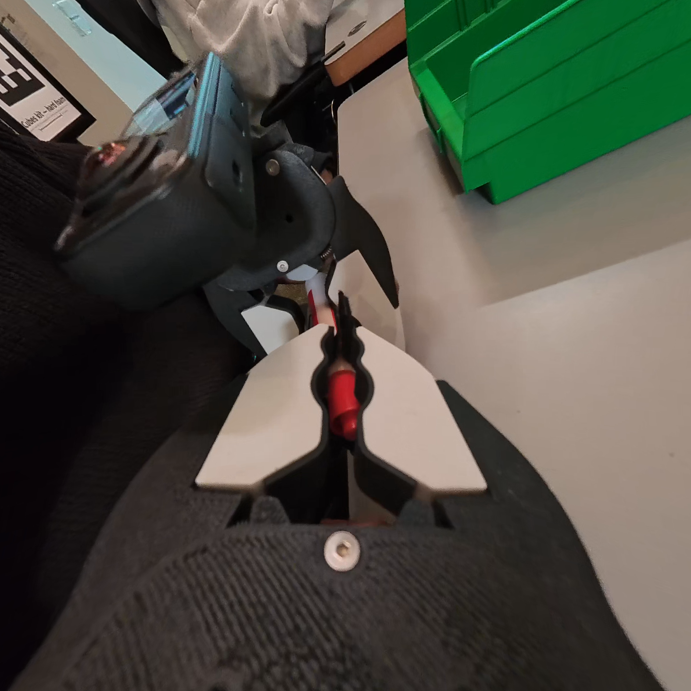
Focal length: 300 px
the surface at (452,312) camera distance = 20.9 cm
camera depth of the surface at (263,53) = 64.1 cm
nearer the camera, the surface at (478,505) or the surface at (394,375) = The surface at (478,505)
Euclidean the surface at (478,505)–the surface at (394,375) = 4.5 cm
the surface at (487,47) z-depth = 29.2 cm
